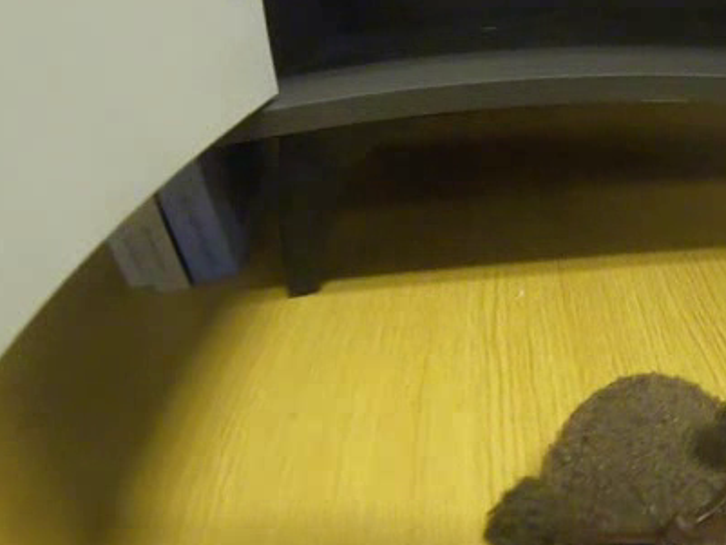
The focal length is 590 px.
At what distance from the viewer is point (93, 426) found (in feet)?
0.951

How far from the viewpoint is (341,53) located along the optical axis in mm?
376

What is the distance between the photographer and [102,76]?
0.501 ft

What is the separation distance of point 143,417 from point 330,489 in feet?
0.412

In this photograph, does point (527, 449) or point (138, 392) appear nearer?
point (527, 449)

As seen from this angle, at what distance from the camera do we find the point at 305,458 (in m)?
0.235

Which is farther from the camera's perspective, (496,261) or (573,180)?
(573,180)

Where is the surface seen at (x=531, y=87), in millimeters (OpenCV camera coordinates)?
(68, -93, 234)

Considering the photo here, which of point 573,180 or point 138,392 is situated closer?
point 138,392

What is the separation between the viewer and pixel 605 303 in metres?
0.272

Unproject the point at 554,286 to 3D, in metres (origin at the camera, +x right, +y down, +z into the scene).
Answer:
(0.102, 0.008, 0.295)

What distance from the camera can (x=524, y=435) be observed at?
0.214m

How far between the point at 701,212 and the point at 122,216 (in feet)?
1.096

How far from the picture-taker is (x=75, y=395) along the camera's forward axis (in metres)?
0.318

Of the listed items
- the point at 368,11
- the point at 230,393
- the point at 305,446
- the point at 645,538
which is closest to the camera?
the point at 645,538

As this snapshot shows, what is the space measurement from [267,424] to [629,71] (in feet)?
0.810

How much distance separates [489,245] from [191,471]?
0.731 feet

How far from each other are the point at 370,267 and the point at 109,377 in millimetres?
180

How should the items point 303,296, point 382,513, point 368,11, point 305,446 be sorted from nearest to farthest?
point 382,513, point 305,446, point 303,296, point 368,11

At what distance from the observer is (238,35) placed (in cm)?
23.2

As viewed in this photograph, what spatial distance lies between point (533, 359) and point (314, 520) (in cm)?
12.6

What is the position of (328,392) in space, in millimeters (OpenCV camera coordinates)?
(-18, 62, 268)

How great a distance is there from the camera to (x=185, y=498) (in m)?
0.231
